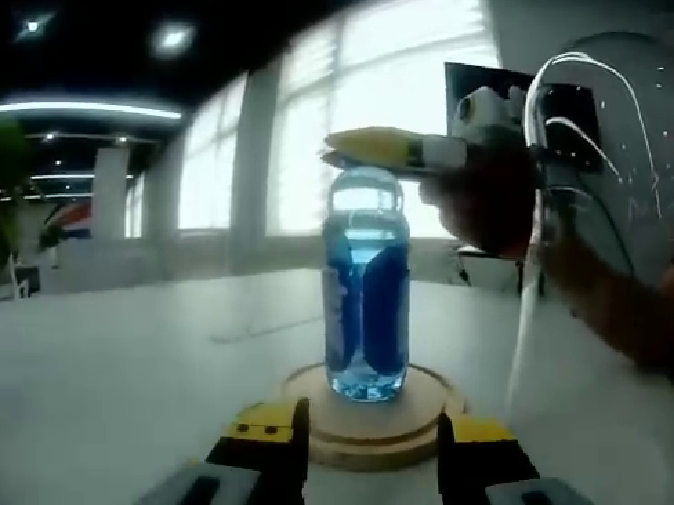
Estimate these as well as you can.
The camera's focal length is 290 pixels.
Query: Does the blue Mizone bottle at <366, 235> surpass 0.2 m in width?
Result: Nope
